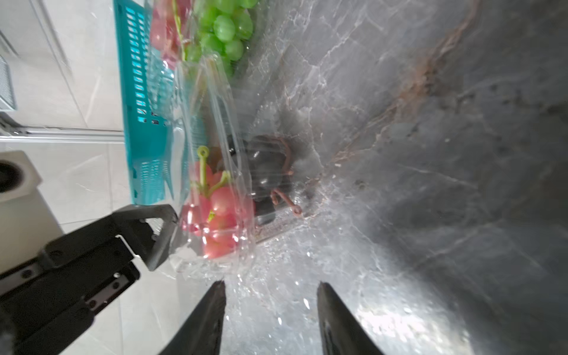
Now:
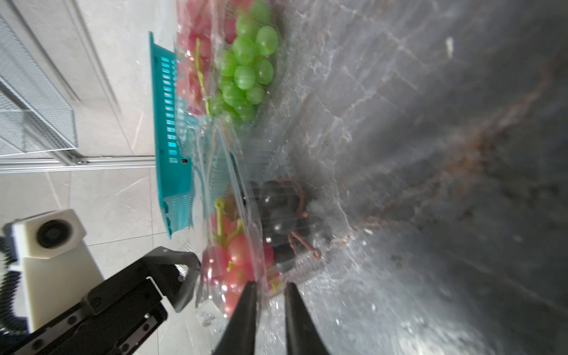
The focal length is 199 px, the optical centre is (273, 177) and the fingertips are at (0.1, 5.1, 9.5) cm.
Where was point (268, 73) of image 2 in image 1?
[248, 27]
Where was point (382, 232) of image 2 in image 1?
[349, 162]
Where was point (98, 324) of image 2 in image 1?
[59, 278]
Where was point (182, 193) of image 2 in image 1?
[152, 157]
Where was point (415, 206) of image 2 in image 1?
[376, 133]
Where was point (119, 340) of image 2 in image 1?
[85, 295]
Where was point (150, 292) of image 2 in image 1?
[120, 251]
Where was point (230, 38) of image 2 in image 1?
out of view
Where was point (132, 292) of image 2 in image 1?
[99, 249]
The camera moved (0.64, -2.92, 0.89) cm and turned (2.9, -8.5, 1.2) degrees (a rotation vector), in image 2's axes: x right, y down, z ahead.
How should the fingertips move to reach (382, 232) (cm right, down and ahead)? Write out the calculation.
Same point in image 1: (349, 162)
Lens distortion: small
Without the rotation = (349, 162) rotated by (-2.9, 8.5, -1.2) degrees = (385, 169)
Disparity in y = 169 - 232 = -63 px
Pixels from centre = 169 - 177 = -8 px
Depth = (focal length * move down - pixels from centre * move ahead) / disparity = (199 * (-2.92) - (-8) * 0.89) / (-63) = (-581.08 - (-7.12)) / (-63) = -573.96 / (-63) = 9.1 cm
Right of the camera ≈ 5.0 cm
Down from the camera ≈ 2.3 cm
From the fingertips = (right, down, depth) - fingertips = (5.0, 2.3, 9.1) - (0.1, 5.1, 9.5) = (4.9, -2.8, -0.4) cm
Is that point where the fingertips would close? no
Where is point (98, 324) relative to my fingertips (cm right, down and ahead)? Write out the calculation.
Same point in image 1: (59, 278)
Lens distortion: small
Without the rotation = (59, 278) rotated by (-2.9, 8.5, -1.2) degrees = (112, 280)
Disparity in y = 280 - 324 = -44 px
Pixels from centre = 280 - 177 = 103 px
Depth = (focal length * move down - pixels from centre * move ahead) / disparity = (199 * (-2.92) - 103 * 0.89) / (-44) = (-581.08 - 91.67) / (-44) = -672.75 / (-44) = 15.3 cm
Right of the camera ≈ -13.5 cm
Down from the camera ≈ 10.5 cm
From the fingertips = (right, down, depth) - fingertips = (-13.5, 10.5, 15.3) - (0.1, 5.1, 9.5) = (-13.6, 5.4, 5.8) cm
Is that point where the fingertips would close? no
